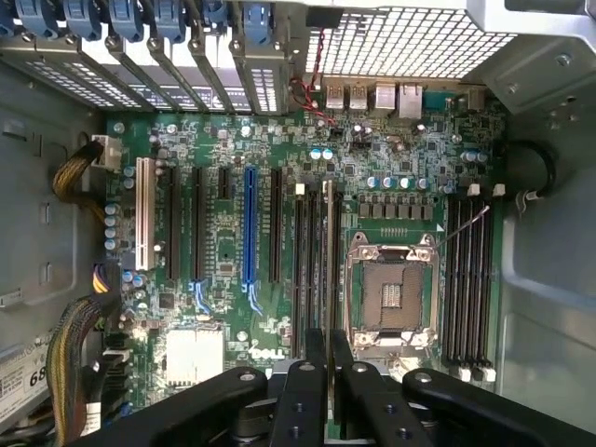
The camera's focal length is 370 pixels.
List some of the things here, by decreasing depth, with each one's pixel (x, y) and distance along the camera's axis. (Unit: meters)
black RAM slot: [487, 220], 0.296 m
green motherboard: [234, 237], 0.295 m
black RAM slot: [299, 218], 0.292 m
black RAM slot: [312, 205], 0.292 m
black RAM slot: [276, 200], 0.287 m
black RAM slot: [198, 196], 0.285 m
black RAM slot: [338, 197], 0.284 m
black RAM slot: [224, 185], 0.283 m
red wire: [308, 105], 0.283 m
blue expansion slot: [250, 174], 0.283 m
black RAM slot: [172, 192], 0.283 m
white expansion slot: [145, 186], 0.276 m
blue plastic clip: [256, 17], 0.166 m
blue plastic clip: [126, 18], 0.166 m
blue plastic clip: [82, 17], 0.165 m
blue plastic clip: [169, 14], 0.165 m

